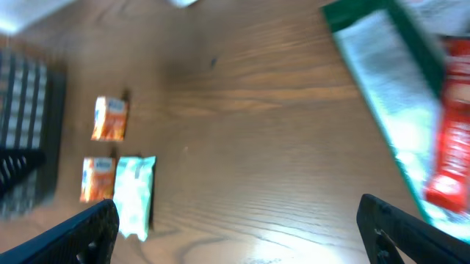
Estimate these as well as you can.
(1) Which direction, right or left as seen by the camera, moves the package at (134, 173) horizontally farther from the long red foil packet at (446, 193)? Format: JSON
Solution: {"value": "left"}
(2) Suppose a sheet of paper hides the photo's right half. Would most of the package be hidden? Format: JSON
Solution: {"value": "no"}
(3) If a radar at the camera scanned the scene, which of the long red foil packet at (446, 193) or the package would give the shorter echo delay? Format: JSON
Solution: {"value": "the long red foil packet"}
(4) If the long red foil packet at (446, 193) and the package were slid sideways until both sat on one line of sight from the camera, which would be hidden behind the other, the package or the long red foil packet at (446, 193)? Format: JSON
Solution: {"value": "the package"}
